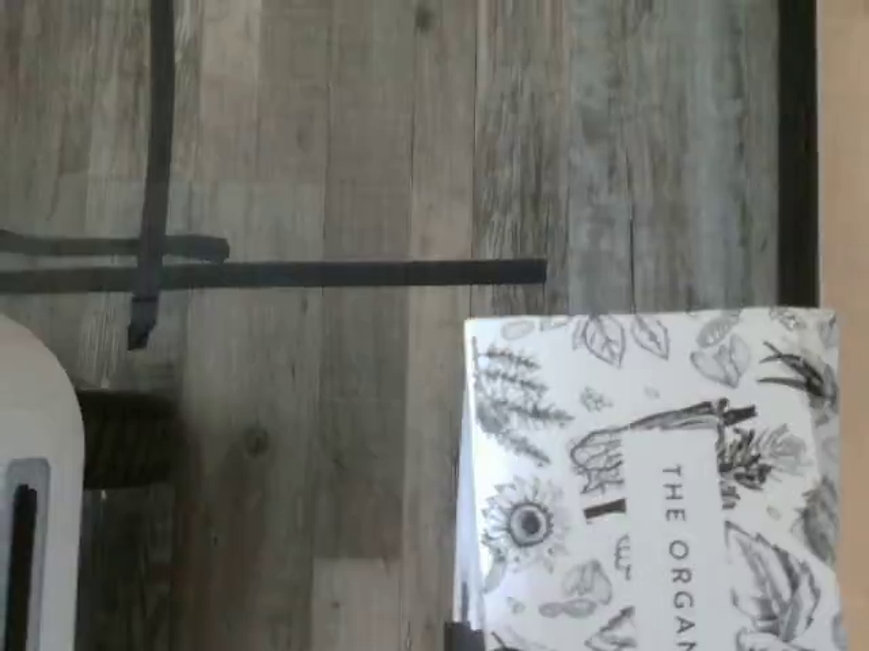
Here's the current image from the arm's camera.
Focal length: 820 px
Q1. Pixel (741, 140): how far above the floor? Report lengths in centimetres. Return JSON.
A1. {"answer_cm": 0.0}

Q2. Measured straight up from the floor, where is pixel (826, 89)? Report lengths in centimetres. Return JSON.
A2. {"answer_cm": 7.2}

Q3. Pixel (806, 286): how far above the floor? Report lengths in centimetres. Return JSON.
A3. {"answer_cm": 4.1}

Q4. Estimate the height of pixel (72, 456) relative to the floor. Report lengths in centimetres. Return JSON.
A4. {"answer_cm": 24.3}

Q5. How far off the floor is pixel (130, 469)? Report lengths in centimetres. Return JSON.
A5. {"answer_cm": 12.6}

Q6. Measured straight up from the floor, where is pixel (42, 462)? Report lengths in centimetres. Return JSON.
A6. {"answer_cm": 26.9}

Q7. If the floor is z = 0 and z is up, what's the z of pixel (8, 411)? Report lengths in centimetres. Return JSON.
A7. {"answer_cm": 28.9}

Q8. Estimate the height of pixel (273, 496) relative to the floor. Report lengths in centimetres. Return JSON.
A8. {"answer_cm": 0.0}

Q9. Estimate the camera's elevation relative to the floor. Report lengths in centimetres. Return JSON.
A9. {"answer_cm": 60.1}

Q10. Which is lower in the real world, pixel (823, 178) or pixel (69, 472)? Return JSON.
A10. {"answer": "pixel (823, 178)"}

